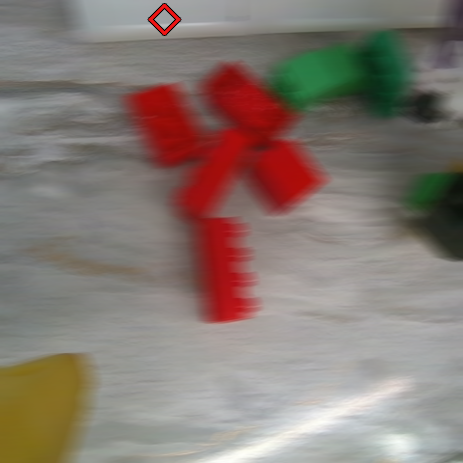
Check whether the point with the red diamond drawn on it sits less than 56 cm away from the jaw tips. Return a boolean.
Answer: True
